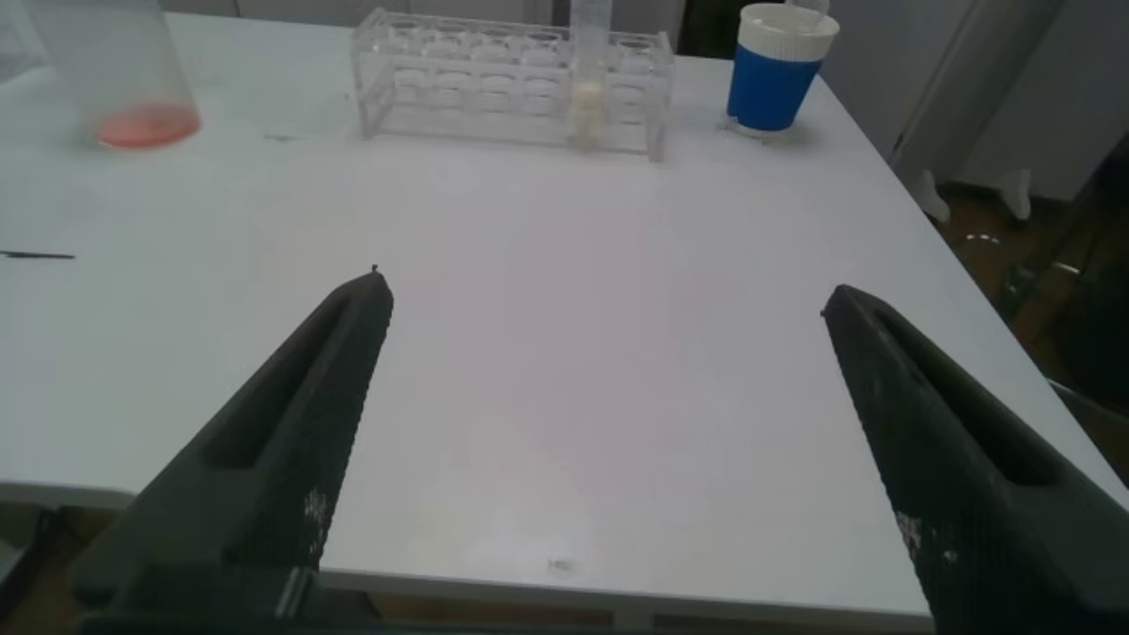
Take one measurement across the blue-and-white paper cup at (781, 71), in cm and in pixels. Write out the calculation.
Real size ≈ 6.4 cm
Edge pixels: (733, 65), (814, 76)
Size in the image = √((814 - 733)² + (76 - 65)²) = 82 px
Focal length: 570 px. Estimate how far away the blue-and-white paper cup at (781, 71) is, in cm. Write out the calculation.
Depth = focal length × real size / size in the image = 570 × 6.4 / 82 = 44.5 cm
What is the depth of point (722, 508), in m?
0.243
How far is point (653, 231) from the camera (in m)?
0.383
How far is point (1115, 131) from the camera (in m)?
1.594
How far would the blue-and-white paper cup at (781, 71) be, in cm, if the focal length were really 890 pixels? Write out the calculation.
Depth = focal length × real size / size in the image = 890 × 6.4 / 82 = 69.5 cm
